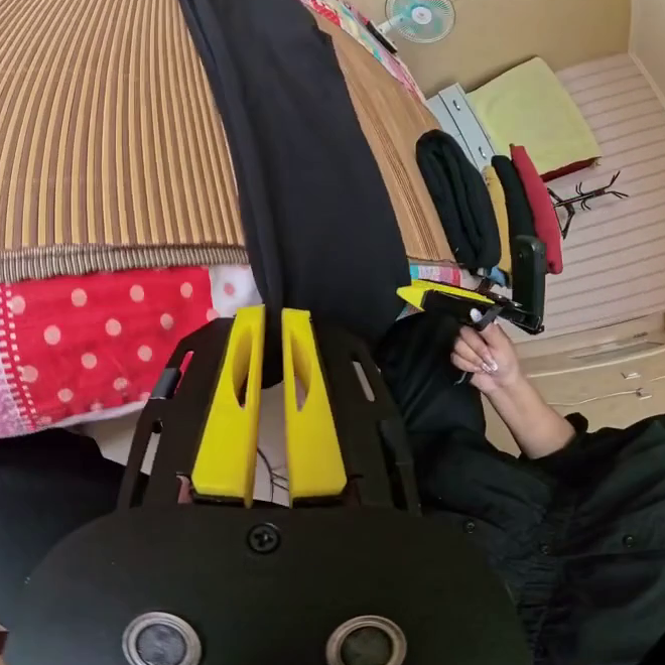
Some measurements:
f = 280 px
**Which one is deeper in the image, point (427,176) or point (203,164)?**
Point (427,176)

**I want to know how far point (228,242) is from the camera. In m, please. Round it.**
0.19 m

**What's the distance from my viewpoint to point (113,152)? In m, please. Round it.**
0.13 m

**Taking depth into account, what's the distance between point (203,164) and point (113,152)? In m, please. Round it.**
0.07 m

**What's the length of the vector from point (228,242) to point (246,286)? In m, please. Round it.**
0.04 m

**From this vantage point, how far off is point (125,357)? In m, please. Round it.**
0.14 m

